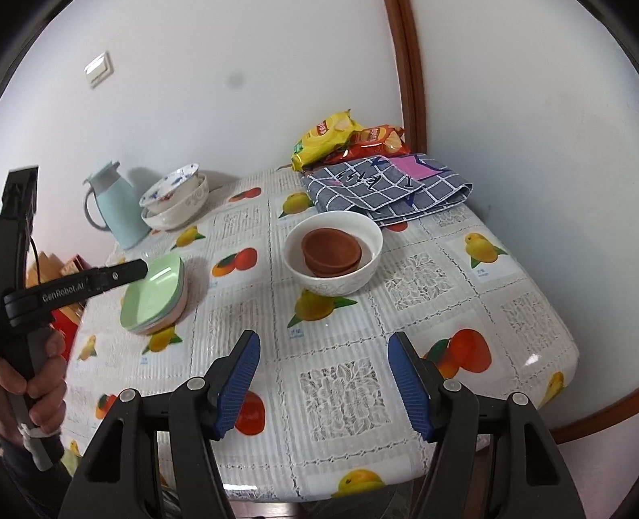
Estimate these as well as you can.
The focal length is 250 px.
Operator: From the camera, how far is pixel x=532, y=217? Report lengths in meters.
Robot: Approximately 0.334 m.
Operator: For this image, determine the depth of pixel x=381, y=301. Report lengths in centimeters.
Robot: Pixel x=381, y=301 sits about 28.9 cm away.
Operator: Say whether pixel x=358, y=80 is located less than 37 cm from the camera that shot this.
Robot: No.
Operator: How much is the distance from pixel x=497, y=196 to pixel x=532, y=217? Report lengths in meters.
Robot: Around 0.110 m.
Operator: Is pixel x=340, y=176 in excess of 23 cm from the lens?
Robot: Yes.
